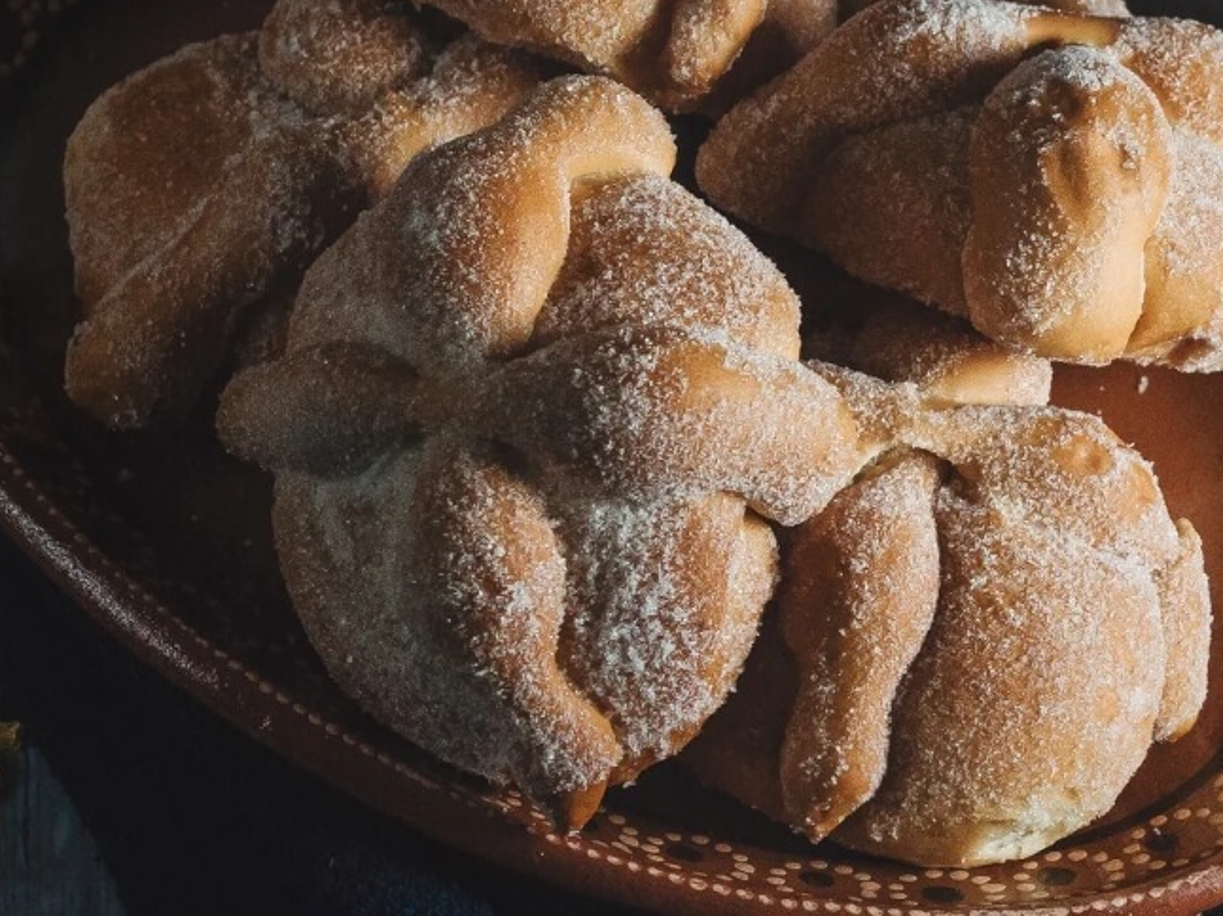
The pan de muerto bread roll at (538, 451) is at a depth of 0.546 m.
From the viewpoint of this photo, point (358, 409) is 0.554 m away.
Looking through the camera, point (396, 634) is about 0.557 m away.
The camera sees point (301, 137) at a depth of 0.600 m.
The distance from the camera to point (1129, 591) comes out to 0.574 m.
